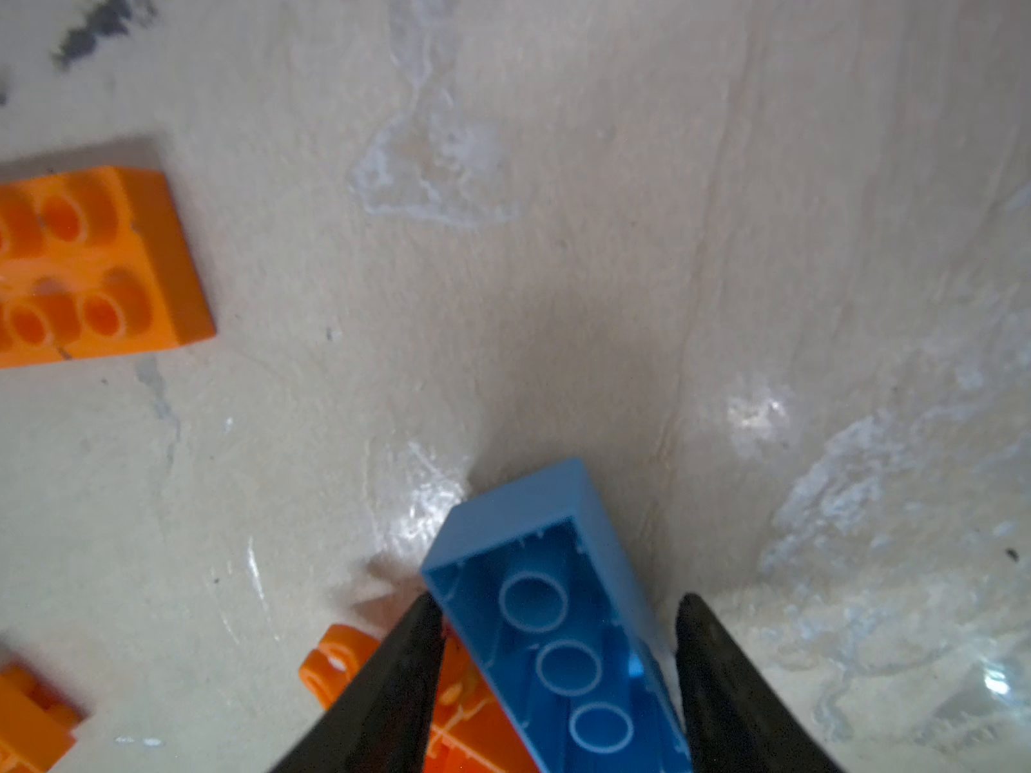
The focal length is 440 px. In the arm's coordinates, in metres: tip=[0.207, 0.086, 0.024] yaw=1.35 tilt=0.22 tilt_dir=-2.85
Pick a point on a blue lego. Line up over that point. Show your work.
Blue lego: at (529, 578)
Spot straight below the gripper: (554, 629)
Error right in the picture ≈ -0.004 m
Error up in the picture ≈ 0.018 m
Picture right, in the arm's axes = (cos(yaw), sin(yaw)) = (cos(1.35), sin(1.35)) = (0.219, 0.976)
Picture up, in the arm's axes = (-sin(yaw), cos(yaw)) = (-0.976, 0.219)
Move = error right * picture right + error up * picture up = -0.004 * (0.219, 0.976) + 0.018 * (-0.976, 0.219) = (-0.018, 0.000) m
New position = tip + move = (0.207, 0.086) + (-0.018, 0.000) = (0.189, 0.086) m
Distance to move = sqrt((-0.018)^2 + 0.000^2) = 0.018 m
Lined up already (within 0.02 m)? 0.018 < 0.02, so yes
